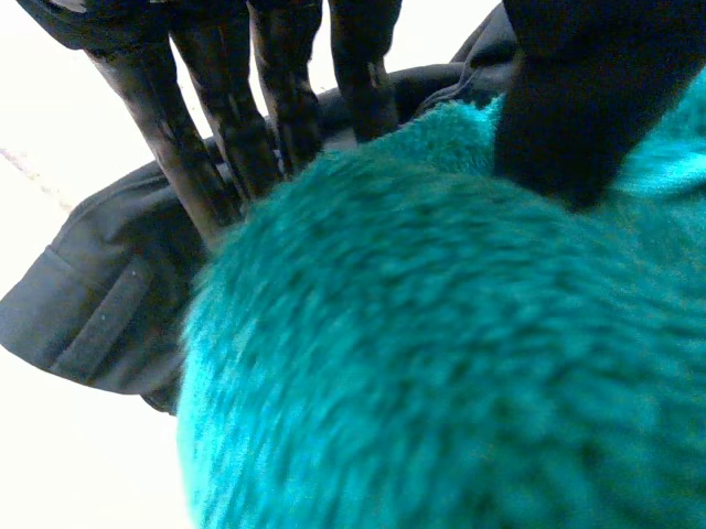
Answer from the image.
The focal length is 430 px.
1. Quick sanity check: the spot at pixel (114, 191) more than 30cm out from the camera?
No
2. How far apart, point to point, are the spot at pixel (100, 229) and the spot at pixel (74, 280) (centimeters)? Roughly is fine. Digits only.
2
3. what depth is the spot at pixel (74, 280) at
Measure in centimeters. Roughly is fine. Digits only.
17
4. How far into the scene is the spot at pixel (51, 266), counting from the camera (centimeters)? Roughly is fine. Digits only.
17
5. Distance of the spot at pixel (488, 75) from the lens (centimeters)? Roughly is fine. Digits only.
19
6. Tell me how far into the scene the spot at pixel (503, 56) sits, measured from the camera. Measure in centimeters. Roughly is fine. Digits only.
19
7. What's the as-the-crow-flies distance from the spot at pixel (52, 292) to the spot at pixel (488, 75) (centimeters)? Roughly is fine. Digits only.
20
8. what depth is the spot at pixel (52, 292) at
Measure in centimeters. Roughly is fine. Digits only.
17
